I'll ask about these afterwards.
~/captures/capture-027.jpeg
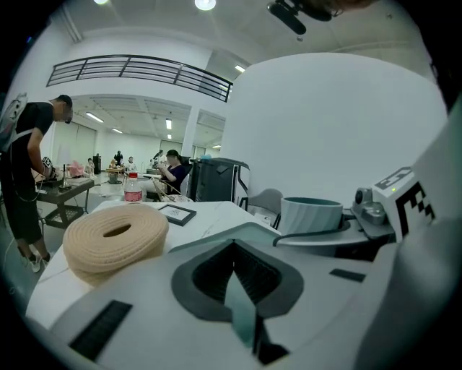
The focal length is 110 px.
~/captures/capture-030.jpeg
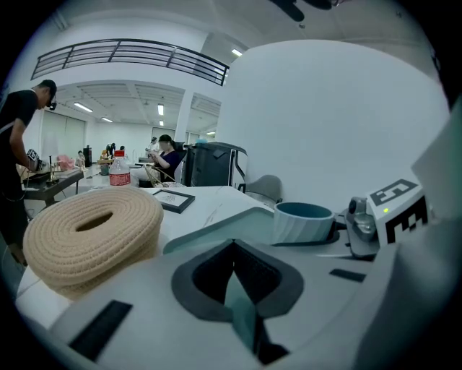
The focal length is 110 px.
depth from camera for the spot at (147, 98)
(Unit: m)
It's 2.29 meters away.
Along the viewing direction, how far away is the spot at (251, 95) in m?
1.57 meters, roughly.
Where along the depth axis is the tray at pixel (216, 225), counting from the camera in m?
Depth: 0.26 meters.
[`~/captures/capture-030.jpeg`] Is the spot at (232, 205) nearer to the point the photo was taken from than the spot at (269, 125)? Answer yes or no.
Yes
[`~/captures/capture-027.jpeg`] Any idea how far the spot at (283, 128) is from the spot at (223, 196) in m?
1.21 meters or so.
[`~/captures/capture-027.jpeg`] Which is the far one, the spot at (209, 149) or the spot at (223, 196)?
My answer is the spot at (209, 149).
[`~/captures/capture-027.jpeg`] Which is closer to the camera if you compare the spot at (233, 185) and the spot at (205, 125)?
It looks like the spot at (233, 185) is nearer.
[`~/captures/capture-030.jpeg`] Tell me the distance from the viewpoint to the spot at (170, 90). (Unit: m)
Looks like 1.94 meters.
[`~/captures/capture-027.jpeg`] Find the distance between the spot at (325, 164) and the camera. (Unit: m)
It's 0.87 meters away.
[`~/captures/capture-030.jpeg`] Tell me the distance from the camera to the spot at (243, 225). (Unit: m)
That's 0.29 meters.
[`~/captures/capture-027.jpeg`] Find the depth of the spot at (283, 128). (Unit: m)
1.28 meters from the camera.
